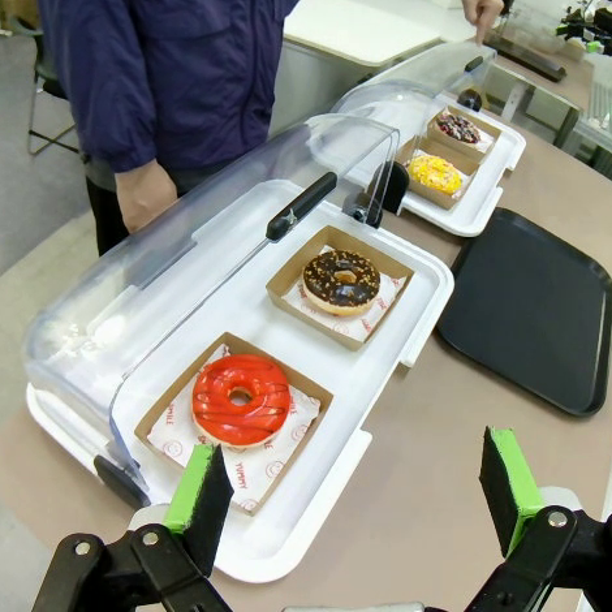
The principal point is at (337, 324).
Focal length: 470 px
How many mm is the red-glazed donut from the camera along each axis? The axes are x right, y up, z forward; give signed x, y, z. (-77, -90, 411)
